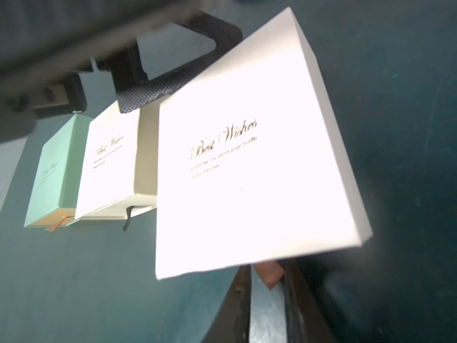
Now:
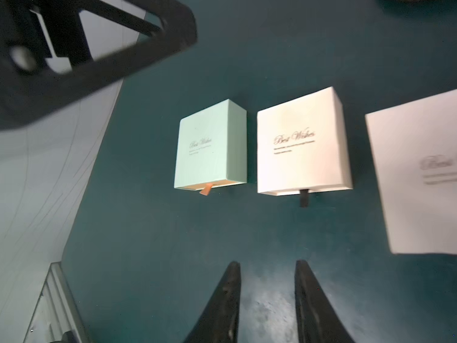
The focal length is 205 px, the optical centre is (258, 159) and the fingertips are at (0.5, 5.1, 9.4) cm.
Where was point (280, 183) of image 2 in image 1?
[93, 203]
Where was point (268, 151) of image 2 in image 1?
[90, 166]
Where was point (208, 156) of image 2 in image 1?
[52, 182]
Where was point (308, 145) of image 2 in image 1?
[117, 152]
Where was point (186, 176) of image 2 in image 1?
[35, 211]
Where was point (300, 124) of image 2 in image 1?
[116, 128]
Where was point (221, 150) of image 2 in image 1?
[60, 174]
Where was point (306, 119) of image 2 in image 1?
[120, 121]
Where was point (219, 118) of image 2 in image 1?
[66, 136]
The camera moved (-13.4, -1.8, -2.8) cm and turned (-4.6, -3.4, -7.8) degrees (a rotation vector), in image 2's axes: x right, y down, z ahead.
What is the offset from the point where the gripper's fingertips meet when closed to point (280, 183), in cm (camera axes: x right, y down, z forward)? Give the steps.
Same point in image 1: (93, 203)
Lens distortion: small
Without the rotation = (93, 203) rotated by (4.6, 3.4, 7.8) degrees = (110, 164)
Parallax in x = 110 − 280 = -170 px
Pixels from centre = 110 − 258 = -148 px
Depth = (focal length × move right − pixels from centre × move ahead) / parallax = (205 × (-13.4) − (-148) × (-2.8)) / (-170) = (-2747 − 414.4) / (-170) = -3161.4 / (-170) = 18.6 cm
Right of the camera ≈ 2.0 cm
Down from the camera ≈ 2.0 cm
From the fingertips = (right, down, depth) − fingertips = (2.0, 2.0, 18.6) − (0.5, 5.1, 9.4) = (1.5, -3.1, 9.2) cm
Would the fingertips close on that exact spot? no
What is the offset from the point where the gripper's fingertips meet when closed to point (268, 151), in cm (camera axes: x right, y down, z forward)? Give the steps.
Same point in image 1: (90, 166)
Lens distortion: small
Without the rotation = (90, 166) rotated by (4.6, 3.4, 7.8) degrees = (110, 128)
Parallax in x = 110 − 268 = -158 px
Pixels from centre = 110 − 258 = -148 px
Depth = (focal length × move right − pixels from centre × move ahead) / parallax = (205 × (-13.4) − (-148) × (-2.8)) / (-158) = (-2747 − 414.4) / (-158) = -3161.4 / (-158) = 20.0 cm
Right of the camera = (x − centre x) × depth / focal length = (268 − 258) × 20.0 / 205 = 1.0 cm
Down from the camera = (y − centre y) × depth / focal length = (151 − 159) × 20.0 / 205 = -0.8 cm
From the fingertips = (right, down, depth) − fingertips = (1.0, -0.8, 20.0) − (0.5, 5.1, 9.4) = (0.5, -5.9, 10.6) cm
Would the fingertips close on that exact spot? no
